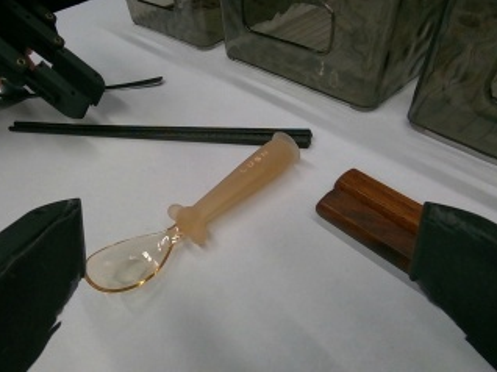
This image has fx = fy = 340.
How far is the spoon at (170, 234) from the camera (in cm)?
17.6
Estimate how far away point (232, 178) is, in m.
0.18
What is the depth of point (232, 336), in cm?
13.7
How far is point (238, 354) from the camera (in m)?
0.13
